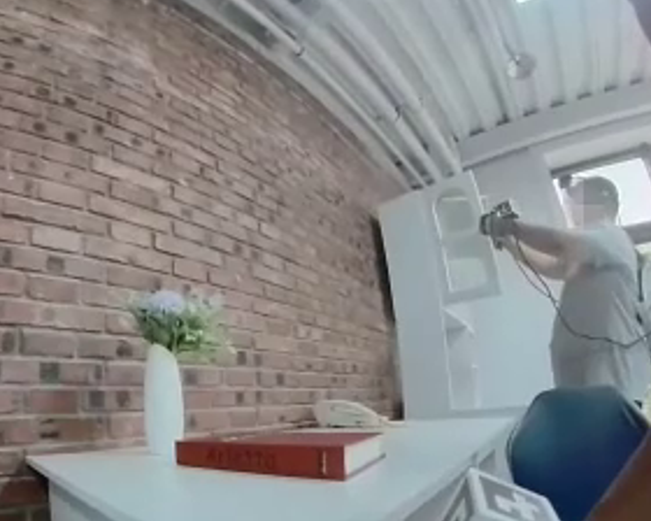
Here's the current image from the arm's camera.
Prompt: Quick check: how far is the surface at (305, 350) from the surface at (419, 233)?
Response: Approx. 1.06 meters

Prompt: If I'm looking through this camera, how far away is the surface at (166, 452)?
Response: Approx. 0.50 meters

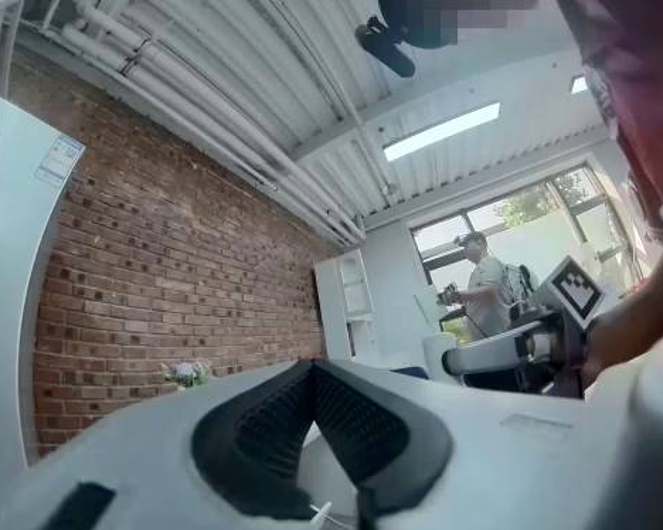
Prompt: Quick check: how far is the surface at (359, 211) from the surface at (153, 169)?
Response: Approx. 2.89 meters

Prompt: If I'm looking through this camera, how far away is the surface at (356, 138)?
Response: Approx. 2.08 meters

